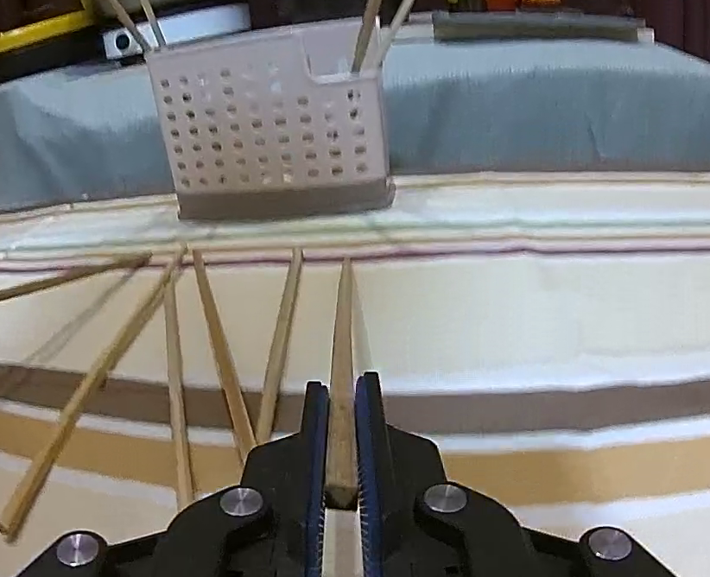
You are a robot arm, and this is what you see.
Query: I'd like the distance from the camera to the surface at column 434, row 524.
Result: 2.8 in.
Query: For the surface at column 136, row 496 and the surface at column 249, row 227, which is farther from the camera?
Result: The surface at column 249, row 227.
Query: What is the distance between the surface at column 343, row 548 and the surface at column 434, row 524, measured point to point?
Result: 3.9 in.
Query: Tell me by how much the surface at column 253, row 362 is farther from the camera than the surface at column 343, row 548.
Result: 3.7 in.
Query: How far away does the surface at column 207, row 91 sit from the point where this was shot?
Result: 15.1 in.
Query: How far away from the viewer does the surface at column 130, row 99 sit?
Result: 25.4 in.
